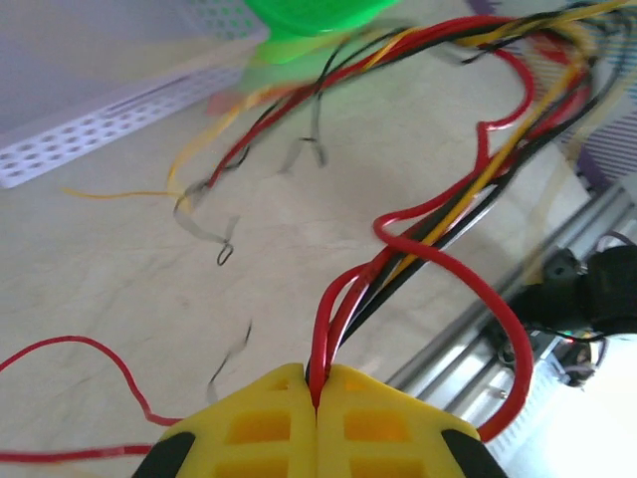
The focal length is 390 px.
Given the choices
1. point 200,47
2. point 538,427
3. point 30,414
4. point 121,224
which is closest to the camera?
point 30,414

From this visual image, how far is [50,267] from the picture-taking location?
0.987 ft

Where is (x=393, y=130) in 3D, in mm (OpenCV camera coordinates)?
(99, -134, 477)

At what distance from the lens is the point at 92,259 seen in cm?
31.3

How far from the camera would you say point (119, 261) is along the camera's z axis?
0.321 m

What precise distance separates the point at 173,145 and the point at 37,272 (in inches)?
6.10

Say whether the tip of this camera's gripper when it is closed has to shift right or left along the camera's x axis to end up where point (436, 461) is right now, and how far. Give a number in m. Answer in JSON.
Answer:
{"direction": "right", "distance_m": 0.017}

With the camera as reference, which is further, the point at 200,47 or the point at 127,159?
the point at 200,47

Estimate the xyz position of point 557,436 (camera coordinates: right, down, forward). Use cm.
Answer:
(28.2, 22.6, 44.5)

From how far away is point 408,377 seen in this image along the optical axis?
391mm

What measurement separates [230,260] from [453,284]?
25.4cm

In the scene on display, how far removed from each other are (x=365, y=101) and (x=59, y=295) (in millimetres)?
378

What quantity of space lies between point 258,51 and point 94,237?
9.79 inches

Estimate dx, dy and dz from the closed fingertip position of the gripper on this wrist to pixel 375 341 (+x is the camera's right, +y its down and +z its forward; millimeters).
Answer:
(62, 65, 296)

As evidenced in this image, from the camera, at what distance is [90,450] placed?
0.915 ft

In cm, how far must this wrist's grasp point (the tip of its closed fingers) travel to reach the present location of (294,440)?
3.2

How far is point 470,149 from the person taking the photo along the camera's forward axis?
0.520 metres

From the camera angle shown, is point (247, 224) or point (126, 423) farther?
point (247, 224)

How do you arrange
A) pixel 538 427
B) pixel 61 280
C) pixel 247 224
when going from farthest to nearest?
pixel 538 427, pixel 247 224, pixel 61 280

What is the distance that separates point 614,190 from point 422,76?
0.380 meters

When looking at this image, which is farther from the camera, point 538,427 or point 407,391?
point 538,427

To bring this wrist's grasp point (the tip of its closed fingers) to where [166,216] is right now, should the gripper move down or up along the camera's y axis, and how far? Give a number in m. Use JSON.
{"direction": "up", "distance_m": 0.056}

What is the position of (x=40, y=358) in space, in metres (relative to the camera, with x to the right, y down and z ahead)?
(-0.199, 0.087, 0.283)

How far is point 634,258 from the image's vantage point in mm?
373

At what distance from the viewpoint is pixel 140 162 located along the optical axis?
34.9cm

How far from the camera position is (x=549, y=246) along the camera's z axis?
0.527 metres

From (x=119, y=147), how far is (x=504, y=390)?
18.25 inches
